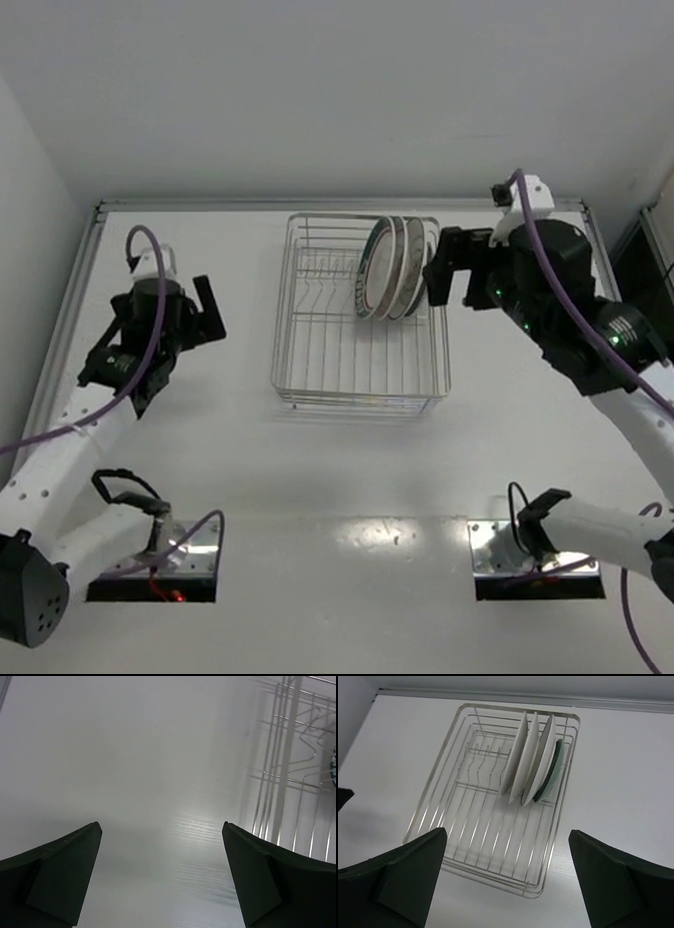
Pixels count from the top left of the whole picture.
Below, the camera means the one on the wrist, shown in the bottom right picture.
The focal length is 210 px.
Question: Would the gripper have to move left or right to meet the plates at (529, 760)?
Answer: I'm going with right.

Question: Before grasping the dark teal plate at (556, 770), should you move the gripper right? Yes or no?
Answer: yes

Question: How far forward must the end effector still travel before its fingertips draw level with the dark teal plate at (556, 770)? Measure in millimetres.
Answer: Looks like 230 millimetres.

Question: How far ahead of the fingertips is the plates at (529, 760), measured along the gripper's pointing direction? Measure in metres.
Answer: 0.230 metres along the approach axis.

